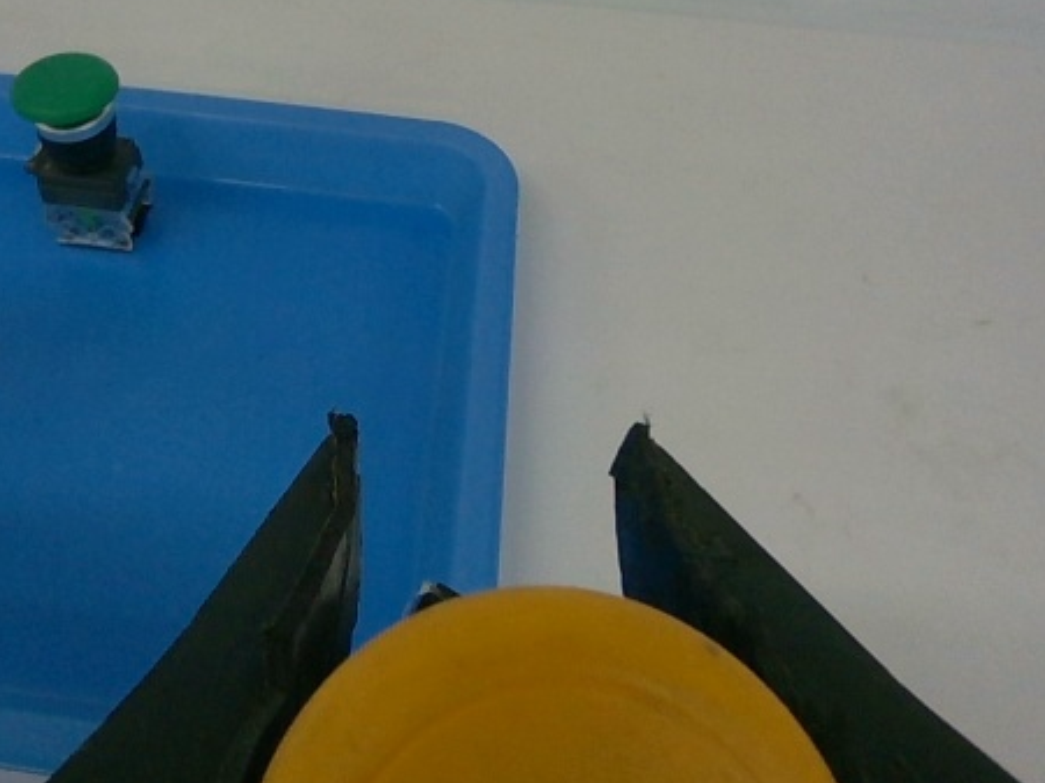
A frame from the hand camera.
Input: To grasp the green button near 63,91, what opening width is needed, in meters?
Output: 0.037 meters
